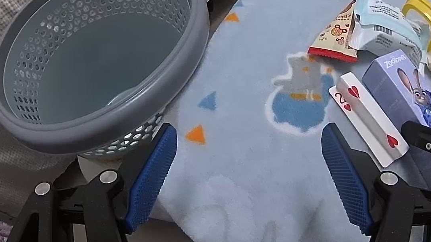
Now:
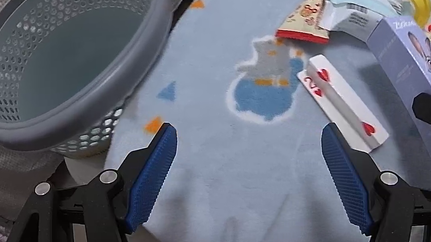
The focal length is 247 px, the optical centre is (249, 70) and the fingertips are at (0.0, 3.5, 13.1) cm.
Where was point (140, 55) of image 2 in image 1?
[182, 65]
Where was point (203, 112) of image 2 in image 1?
[243, 123]
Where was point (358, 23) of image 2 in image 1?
[383, 44]
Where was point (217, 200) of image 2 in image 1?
[258, 206]
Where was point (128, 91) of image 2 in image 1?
[169, 99]
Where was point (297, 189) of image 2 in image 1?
[330, 196]
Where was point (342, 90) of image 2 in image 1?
[370, 106]
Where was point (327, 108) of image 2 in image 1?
[356, 122]
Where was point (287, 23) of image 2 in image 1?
[319, 41]
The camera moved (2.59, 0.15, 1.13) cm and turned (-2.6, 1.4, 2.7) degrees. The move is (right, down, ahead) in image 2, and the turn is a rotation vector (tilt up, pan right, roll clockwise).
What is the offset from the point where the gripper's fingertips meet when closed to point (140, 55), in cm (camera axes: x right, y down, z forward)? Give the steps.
In image 1: (182, 65)
Lens distortion: too large to triangulate
Depth: about 17.3 cm
Right of the camera: about -8.2 cm
Down from the camera: about -1.2 cm
From the fingertips = (right, down, depth) - fingertips = (-8.2, -1.2, 17.3) - (0.0, 3.5, 13.1) = (-8.2, -4.7, 4.2) cm
Is that point where the fingertips would close? no
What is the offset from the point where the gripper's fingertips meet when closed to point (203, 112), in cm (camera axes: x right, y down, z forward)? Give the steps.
In image 1: (243, 123)
Lens distortion: small
With the camera's turn undone = (243, 123) rotated by (2.6, -1.4, -2.7) degrees = (239, 112)
Shift in x = 239 - 203 = 36 px
Pixels from centre = 239 - 249 = -10 px
Depth = (focal length * move right - pixels from centre * move ahead) / shift = (247 * 2.59 - (-10) * 1.13) / 36 = (639.73 - (-11.3)) / 36 = 651.03 / 36 = 18.1 cm
Right of the camera = (x - centre x) * depth / focal length = (203 - 249) * 18.1 / 247 = -3.4 cm
Down from the camera = (y - centre y) * depth / focal length = (112 - 70) * 18.1 / 247 = 3.1 cm
From the fingertips = (right, down, depth) - fingertips = (-3.4, 3.1, 18.1) - (0.0, 3.5, 13.1) = (-3.4, -0.4, 5.0) cm
Is that point where the fingertips would close? no
